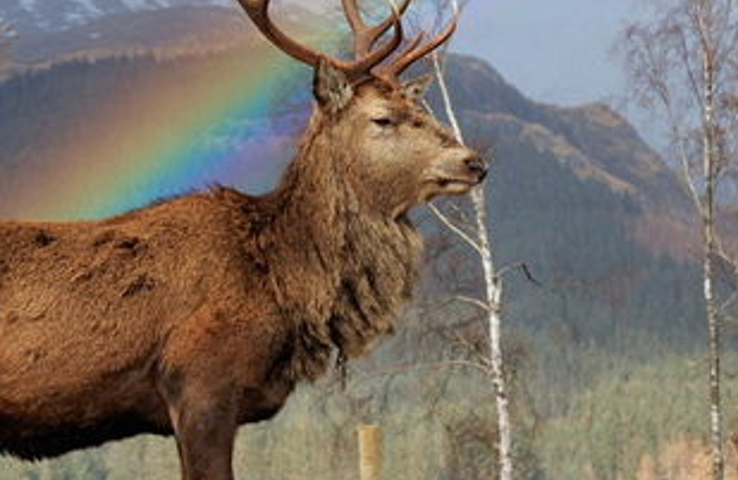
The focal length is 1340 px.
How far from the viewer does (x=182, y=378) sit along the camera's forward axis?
6741mm

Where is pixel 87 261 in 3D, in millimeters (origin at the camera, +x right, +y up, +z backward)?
(-1485, -113, -7031)

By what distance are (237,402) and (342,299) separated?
0.88m

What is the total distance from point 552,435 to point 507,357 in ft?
119

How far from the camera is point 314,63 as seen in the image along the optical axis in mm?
7581

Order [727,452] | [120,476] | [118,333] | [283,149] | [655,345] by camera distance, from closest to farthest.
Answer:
[118,333] → [283,149] → [727,452] → [120,476] → [655,345]

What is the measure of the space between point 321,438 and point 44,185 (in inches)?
534

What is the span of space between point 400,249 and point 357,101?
2.82 feet

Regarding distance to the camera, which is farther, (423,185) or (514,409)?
(514,409)

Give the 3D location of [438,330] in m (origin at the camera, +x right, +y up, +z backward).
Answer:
(1.16, -1.52, -22.55)

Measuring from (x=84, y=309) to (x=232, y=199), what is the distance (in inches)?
44.6

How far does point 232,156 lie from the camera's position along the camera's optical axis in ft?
100

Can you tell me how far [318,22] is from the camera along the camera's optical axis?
77.8 feet

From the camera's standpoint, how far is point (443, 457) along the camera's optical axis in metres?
40.1

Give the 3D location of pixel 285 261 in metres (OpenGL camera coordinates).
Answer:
(-0.45, -0.12, -7.21)

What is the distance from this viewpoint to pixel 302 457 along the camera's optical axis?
3790 centimetres

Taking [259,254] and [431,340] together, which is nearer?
[259,254]

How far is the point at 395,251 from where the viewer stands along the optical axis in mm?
7449

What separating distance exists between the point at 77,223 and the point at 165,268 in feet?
2.27

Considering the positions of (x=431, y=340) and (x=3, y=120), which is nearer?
(x=431, y=340)

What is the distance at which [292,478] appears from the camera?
93.4 ft

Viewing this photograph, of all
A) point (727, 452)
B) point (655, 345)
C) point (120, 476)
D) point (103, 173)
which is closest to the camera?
point (727, 452)

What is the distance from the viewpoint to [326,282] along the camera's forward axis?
7.21m
